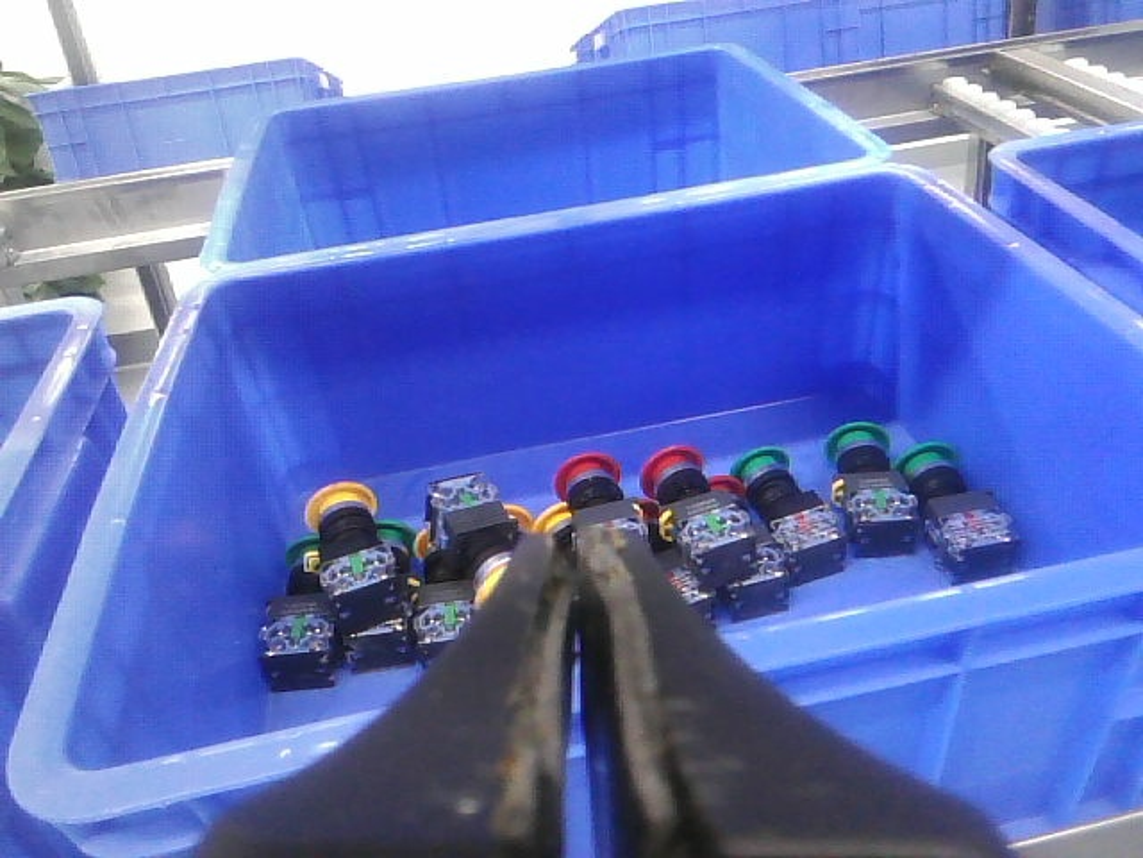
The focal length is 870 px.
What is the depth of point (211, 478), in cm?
42.4
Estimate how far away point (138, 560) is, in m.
0.328
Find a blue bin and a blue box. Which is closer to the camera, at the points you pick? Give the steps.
Blue bin: at (61, 406), depth: about 40.7 cm
Blue box: at (402, 165), depth: about 79.3 cm
Comparison: 40.7 < 79.3
Closer to the camera: blue bin
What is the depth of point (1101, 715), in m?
0.304
